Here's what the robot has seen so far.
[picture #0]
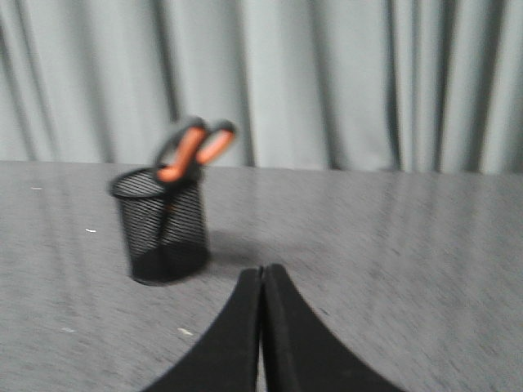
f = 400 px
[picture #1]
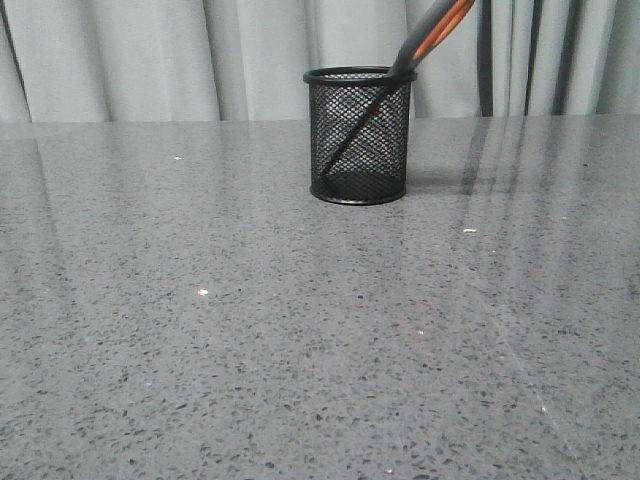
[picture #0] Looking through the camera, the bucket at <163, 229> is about 14.3 inches away.
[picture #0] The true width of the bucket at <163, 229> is 2.9 inches.
